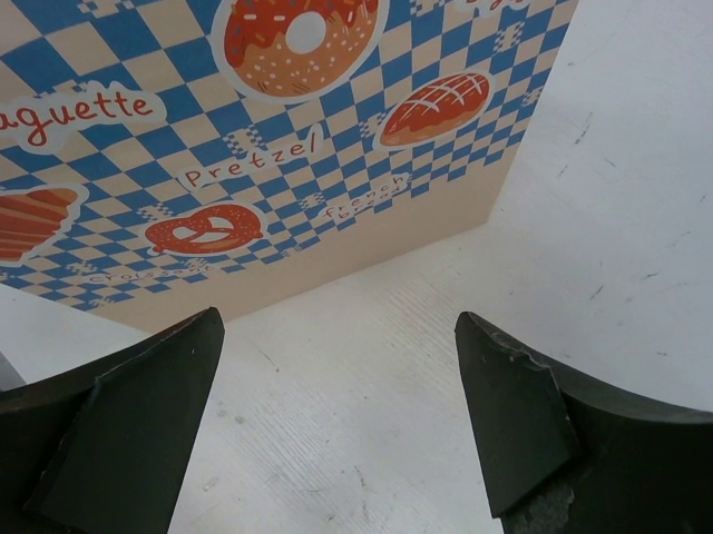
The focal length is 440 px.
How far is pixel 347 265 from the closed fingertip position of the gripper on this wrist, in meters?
0.178

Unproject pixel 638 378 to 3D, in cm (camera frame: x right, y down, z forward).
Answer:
(21.2, 7.9, 32.5)

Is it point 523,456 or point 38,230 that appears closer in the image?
point 523,456

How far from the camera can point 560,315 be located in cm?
33.9

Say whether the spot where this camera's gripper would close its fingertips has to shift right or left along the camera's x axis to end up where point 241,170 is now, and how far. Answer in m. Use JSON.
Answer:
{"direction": "left", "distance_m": 0.038}

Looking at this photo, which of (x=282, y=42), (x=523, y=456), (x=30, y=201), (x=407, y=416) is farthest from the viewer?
(x=407, y=416)

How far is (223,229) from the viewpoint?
0.666 feet

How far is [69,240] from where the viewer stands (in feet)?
0.587

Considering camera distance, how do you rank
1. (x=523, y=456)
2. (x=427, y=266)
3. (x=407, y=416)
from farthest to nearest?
(x=427, y=266) → (x=407, y=416) → (x=523, y=456)

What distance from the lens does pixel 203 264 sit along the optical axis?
23.4 centimetres

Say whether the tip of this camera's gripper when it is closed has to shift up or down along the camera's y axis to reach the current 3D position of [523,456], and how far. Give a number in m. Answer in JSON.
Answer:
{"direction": "down", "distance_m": 0.023}

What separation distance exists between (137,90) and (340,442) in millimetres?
283

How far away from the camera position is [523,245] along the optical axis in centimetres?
35.2

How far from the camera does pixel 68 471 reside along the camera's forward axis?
0.233 feet

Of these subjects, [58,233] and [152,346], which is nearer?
[152,346]

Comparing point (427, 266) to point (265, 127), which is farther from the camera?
point (427, 266)

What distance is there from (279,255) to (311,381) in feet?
0.434

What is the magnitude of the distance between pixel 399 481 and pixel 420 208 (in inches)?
7.96

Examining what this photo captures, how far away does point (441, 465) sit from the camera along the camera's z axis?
1.062ft

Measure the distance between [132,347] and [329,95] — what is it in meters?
0.100

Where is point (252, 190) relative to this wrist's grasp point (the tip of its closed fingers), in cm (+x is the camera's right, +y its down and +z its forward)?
(-3.7, -5.1, 3.2)

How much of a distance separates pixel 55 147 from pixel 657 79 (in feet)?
1.455

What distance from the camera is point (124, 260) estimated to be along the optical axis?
20.8 centimetres

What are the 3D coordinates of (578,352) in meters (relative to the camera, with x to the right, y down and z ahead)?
(0.170, 0.060, 0.332)

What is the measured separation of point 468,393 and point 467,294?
0.715ft

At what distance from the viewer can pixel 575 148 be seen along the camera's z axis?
36.4 centimetres

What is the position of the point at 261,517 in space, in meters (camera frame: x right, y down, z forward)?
(-0.072, 0.184, 0.326)
